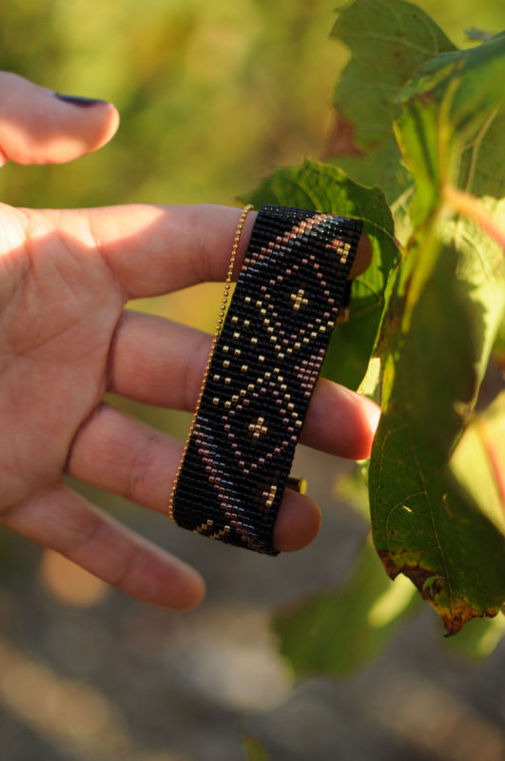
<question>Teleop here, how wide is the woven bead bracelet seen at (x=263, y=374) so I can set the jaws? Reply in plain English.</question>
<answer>In reality, the woven bead bracelet seen at (x=263, y=374) is 23 mm wide.</answer>
